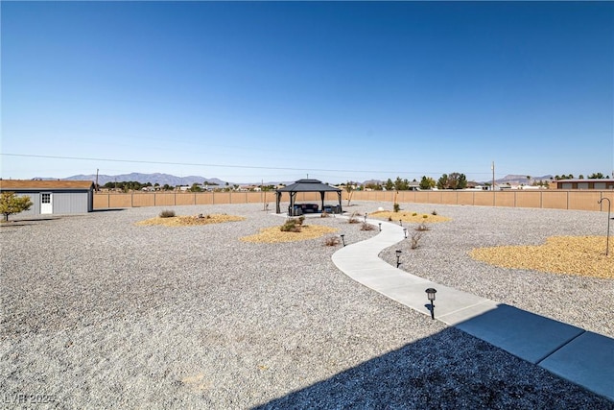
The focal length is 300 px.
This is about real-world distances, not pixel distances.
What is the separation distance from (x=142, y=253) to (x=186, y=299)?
21.2ft

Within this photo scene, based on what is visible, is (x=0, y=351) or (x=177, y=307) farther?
(x=177, y=307)

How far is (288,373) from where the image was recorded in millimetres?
4215

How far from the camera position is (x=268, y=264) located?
1034cm

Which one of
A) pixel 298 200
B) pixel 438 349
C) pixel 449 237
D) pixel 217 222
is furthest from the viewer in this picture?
pixel 298 200

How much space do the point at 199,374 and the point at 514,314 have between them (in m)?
5.83

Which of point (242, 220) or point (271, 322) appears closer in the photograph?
point (271, 322)

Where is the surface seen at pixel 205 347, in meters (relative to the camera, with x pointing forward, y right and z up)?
(4.89, -1.65, -2.32)

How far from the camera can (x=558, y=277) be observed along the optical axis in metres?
8.48

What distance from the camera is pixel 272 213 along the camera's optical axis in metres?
30.5

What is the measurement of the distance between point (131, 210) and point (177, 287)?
103 feet

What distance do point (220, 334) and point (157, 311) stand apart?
76.8 inches

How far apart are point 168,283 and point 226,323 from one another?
337cm

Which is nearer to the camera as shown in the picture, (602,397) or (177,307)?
(602,397)

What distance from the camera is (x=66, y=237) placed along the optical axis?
1582 cm

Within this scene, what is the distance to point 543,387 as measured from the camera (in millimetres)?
3729

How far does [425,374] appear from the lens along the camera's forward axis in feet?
13.4

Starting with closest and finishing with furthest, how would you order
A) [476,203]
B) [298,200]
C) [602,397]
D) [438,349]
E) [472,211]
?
[602,397] → [438,349] → [472,211] → [476,203] → [298,200]

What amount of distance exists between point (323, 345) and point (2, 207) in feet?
88.0

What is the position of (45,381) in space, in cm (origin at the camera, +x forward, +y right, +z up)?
(404, -353, -238)

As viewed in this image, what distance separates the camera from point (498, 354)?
4.50 m

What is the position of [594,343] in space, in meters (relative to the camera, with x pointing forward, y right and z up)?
(4.68, 4.49, -2.16)

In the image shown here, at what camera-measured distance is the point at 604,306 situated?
6266 mm
